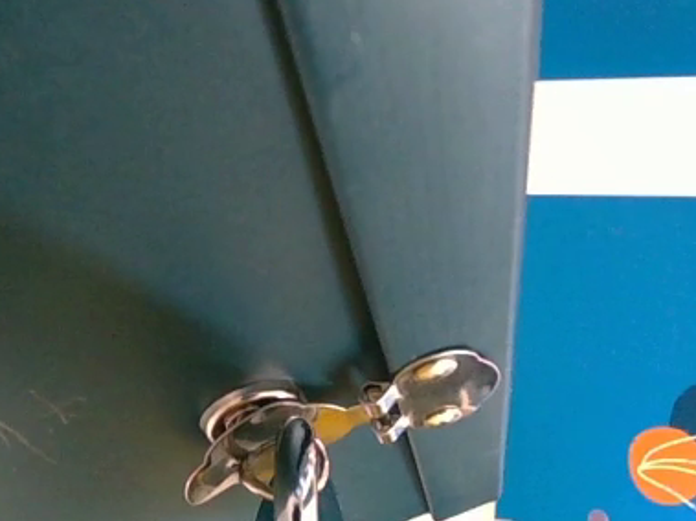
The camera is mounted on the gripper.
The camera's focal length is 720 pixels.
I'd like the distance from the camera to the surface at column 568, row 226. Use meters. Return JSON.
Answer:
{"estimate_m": 0.663}
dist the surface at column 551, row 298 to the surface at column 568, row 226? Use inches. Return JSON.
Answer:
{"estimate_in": 2.6}
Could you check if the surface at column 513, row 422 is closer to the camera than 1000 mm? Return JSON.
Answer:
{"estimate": true}
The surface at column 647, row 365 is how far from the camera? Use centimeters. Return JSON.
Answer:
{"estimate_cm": 62.0}
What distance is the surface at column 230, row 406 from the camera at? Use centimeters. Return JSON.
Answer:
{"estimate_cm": 9.2}
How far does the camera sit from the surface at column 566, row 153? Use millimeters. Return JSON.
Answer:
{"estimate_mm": 681}
